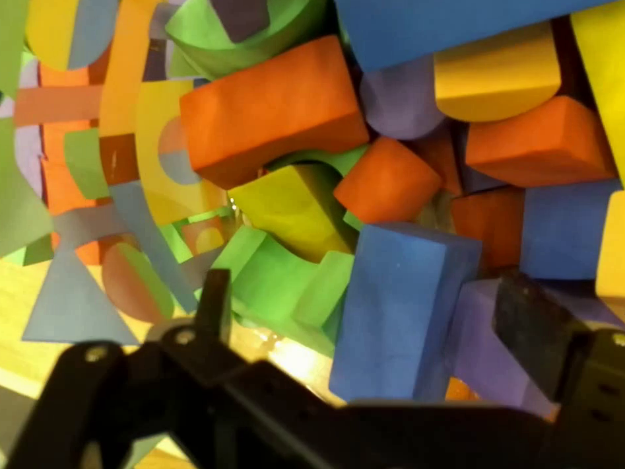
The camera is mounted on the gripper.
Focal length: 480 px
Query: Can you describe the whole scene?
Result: A jumble of blocks in orange, blue, green, yellow and purple fills much of the view, with a black gripper along the bottom edge. On the left is a flat, multicolored pattern of overlapping shapes, and a light yellowish surface shows beneath it.
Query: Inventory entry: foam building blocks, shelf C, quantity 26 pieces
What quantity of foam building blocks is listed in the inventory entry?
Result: The entry lists 26 pieces.
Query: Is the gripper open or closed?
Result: It is open.
Query: Using depth, how far is the purple block seen at column 480, row 344 from the blue block seen at column 391, row 314?
Result: My estimate is 3.4 cm.
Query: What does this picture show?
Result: A black robot gripper is positioned over a pile of colorful toy blocks in various shapes.
